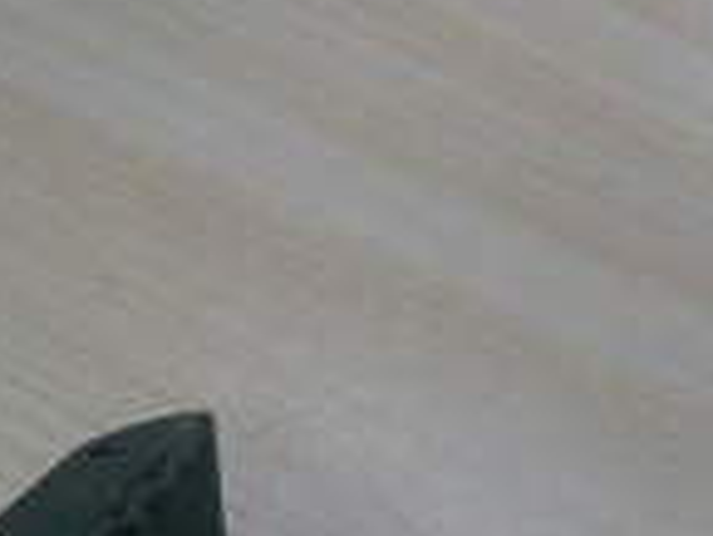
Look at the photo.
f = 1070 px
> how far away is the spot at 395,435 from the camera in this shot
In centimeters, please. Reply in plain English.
From where the picture was taken, the spot at 395,435 is about 11.6 cm away.
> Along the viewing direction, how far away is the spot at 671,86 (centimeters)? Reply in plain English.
The distance between the lens and the spot at 671,86 is 13.8 cm.
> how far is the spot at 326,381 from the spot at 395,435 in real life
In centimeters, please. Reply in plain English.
A string stretched from the spot at 395,435 to the spot at 326,381 would measure 1.1 cm.
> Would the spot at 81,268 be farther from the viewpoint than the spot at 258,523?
Yes
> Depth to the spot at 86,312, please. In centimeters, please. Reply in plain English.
Relative to the camera, the spot at 86,312 sits at a depth of 13.1 cm.
